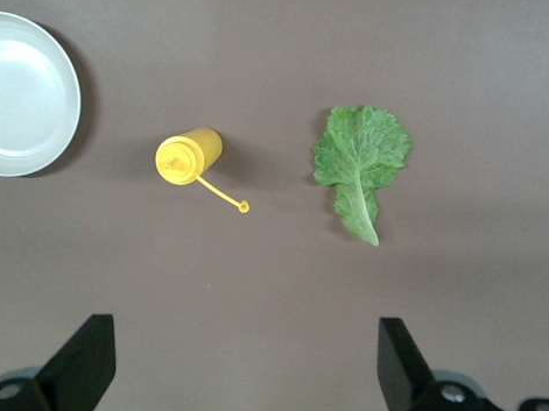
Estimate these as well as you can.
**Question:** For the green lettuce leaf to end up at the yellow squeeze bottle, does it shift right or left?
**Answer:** left

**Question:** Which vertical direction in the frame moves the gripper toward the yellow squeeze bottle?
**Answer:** up

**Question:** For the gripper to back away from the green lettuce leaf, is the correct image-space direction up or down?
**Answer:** down

